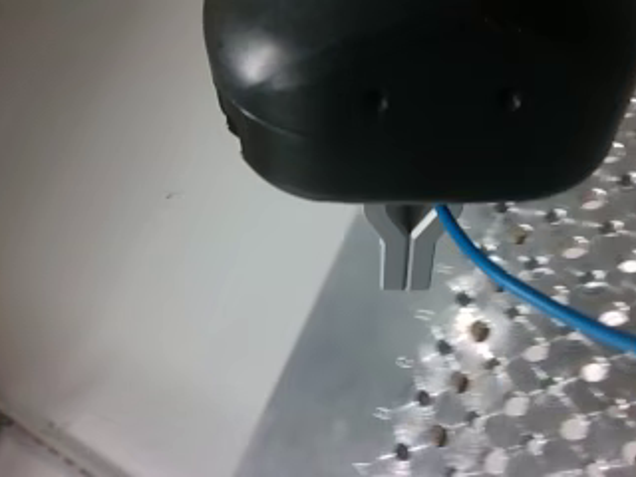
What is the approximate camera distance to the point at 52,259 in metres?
1.350

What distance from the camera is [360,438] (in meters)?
0.216

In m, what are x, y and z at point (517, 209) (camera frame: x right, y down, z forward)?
(0.076, -0.011, 0.225)

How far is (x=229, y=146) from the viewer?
4.045ft

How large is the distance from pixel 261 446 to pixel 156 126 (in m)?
1.227

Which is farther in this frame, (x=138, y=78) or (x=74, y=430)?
(x=138, y=78)

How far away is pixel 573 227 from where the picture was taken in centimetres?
21.2

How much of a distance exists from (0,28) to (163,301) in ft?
4.036

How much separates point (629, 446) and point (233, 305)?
930 mm

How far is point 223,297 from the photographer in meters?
1.090

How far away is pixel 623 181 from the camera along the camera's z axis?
0.693 feet

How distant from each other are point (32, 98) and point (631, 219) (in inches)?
67.29

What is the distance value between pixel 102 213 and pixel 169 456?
567 mm

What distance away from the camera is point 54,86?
1.621 m

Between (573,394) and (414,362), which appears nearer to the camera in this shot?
(573,394)

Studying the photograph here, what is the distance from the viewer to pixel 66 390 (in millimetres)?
1175

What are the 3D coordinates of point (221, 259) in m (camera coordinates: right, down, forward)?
(-0.177, 0.039, 1.125)

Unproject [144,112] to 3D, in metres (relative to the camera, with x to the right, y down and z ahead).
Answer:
(-0.391, -0.284, 1.408)

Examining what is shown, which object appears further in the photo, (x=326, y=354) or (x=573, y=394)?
(x=326, y=354)

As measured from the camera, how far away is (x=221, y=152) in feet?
4.062

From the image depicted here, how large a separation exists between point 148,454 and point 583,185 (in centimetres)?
98.2

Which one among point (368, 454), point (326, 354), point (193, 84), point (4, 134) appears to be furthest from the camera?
point (4, 134)

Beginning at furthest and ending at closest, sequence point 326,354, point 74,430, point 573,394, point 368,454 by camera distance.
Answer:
point 74,430, point 326,354, point 368,454, point 573,394
